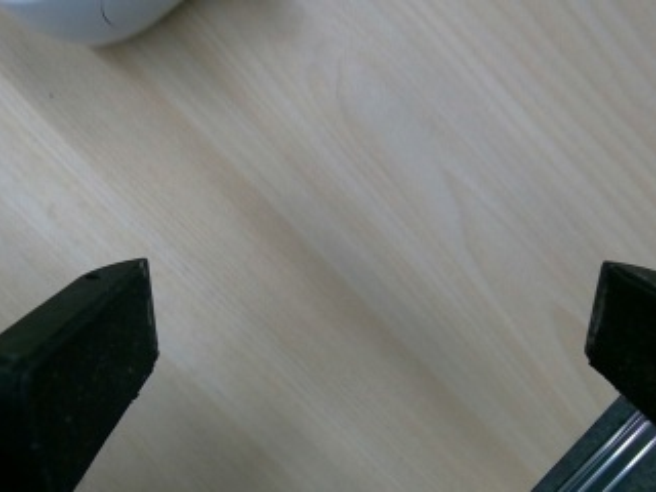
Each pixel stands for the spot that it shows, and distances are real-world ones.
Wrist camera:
The distance separating point (445, 273) and point (343, 413) is roughly 8.2 centimetres.
Point (445, 273) has a depth from the camera of 21.3 centimetres.
Between point (408, 191) and point (212, 449), the distance is 15.0 centimetres.
